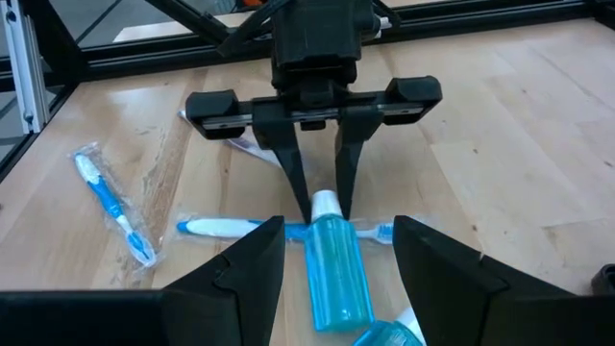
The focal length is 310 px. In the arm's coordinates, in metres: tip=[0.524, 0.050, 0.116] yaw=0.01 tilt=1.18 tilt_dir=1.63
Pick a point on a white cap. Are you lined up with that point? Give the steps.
White cap: pixel (325, 205)
Where the gripper would land, going straight down: (347, 321)
Offset right in the image: about -0.008 m
Offset up in the image: about 0.075 m
Image right, in the arm's axes = (cos(yaw), sin(yaw)) = (cos(0.01), sin(0.01)) = (1.000, 0.010)
Image up, in the arm's axes = (-sin(yaw), cos(yaw)) = (-0.010, 1.000)
Move = offset right * image right + offset up * image up = -0.008 * (1.000, 0.010) + 0.075 * (-0.010, 1.000) = (-0.009, 0.075) m
Target = tip + move = (0.524, 0.050) + (-0.009, 0.075) = (0.515, 0.125) m
Length of the move = sqrt((-0.009)^2 + 0.075^2) = 0.076 m
Lined up (within 0.02 m)? 0.076 >= 0.02, so no
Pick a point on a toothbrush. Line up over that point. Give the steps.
Toothbrush: pixel (141, 249)
Where the gripper would land, going straight down: (347, 321)
Offset right in the image: about -0.141 m
Offset up in the image: about 0.057 m
Image right, in the arm's axes = (cos(yaw), sin(yaw)) = (cos(0.01), sin(0.01)) = (1.000, 0.010)
Image up, in the arm's axes = (-sin(yaw), cos(yaw)) = (-0.010, 1.000)
Move = offset right * image right + offset up * image up = -0.141 * (1.000, 0.010) + 0.057 * (-0.010, 1.000) = (-0.142, 0.056) m
Target = tip + move = (0.524, 0.050) + (-0.142, 0.056) = (0.382, 0.106) m
Length of the move = sqrt((-0.142)^2 + 0.056^2) = 0.153 m
Lined up before moving (within 0.02 m)? 0.153 >= 0.02, so no
